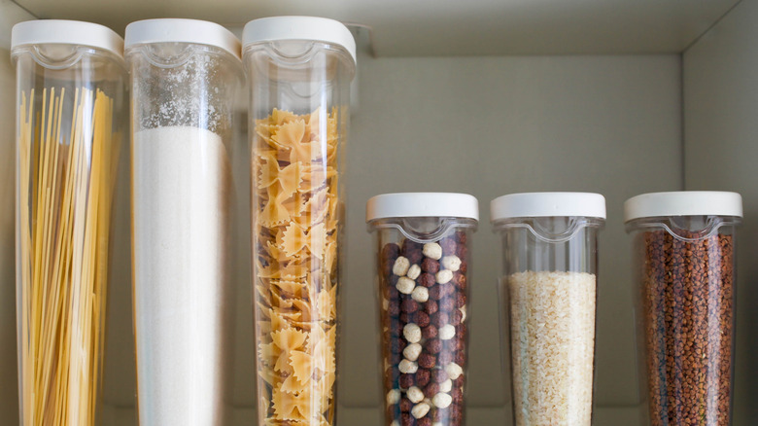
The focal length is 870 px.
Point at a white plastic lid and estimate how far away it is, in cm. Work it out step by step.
Location: (547, 205)
Edge pixels: (490, 206), (604, 203)
Size in the image = sqrt((604 - 490)^2 + (206 - 203)^2) = 114 px
Real size ≈ 9.7 cm
Distance = focal length * real size / size in the image = 870 * 9.7 / 114 = 74.0 cm
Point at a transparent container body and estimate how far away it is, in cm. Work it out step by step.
Location: (64, 225)
Edge pixels: (58, 423), (70, 47)
Size in the image = sqrt((70 - 58)^2 + (423 - 47)^2) = 376 px
Real size ≈ 32.3 cm
Distance = focal length * real size / size in the image = 870 * 32.3 / 376 = 74.7 cm
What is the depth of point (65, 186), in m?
0.75
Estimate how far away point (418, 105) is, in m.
0.96
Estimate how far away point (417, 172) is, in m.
0.95
